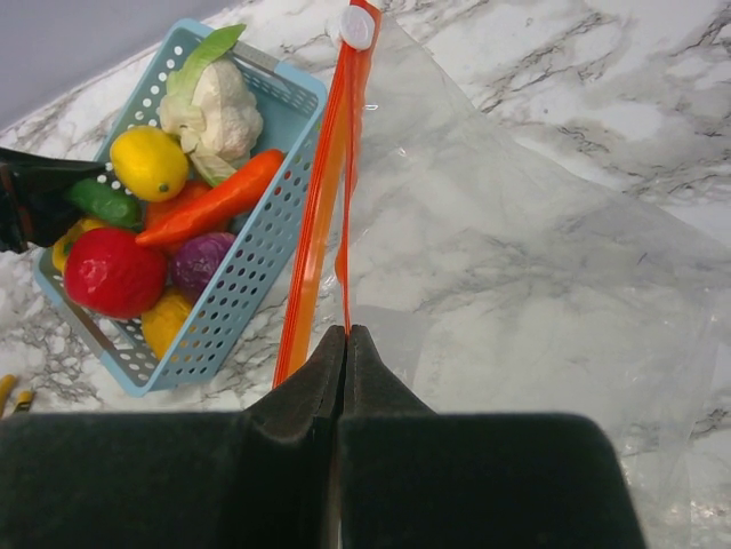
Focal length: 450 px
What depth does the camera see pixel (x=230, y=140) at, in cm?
39.4 cm
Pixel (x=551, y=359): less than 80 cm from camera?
Yes
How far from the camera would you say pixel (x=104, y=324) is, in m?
0.508 m
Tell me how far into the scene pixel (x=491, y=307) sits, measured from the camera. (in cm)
34.9 cm
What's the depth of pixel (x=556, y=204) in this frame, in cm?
34.2 cm
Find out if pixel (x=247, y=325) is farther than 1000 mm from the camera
No
